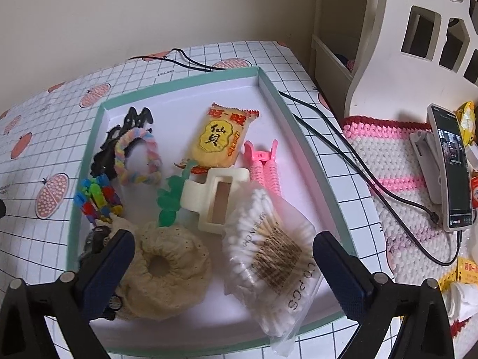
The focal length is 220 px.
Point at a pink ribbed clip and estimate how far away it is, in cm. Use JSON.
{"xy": [262, 162], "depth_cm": 18.5}
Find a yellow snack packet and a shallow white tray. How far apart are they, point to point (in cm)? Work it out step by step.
Yellow snack packet: pixel (215, 146), depth ≈ 18.8 cm
Shallow white tray: pixel (219, 325), depth ≈ 12.9 cm
Difference in the image plane ≈ 13.4 cm
Depth difference = 18.8 - 12.9 = 5.9 cm
Distance = √(difference in the image plane² + depth difference²) = √(13.4² + 5.9²) = 14.6 cm
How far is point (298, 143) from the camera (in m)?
0.198
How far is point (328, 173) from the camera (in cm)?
19.7
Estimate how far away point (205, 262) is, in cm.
14.6
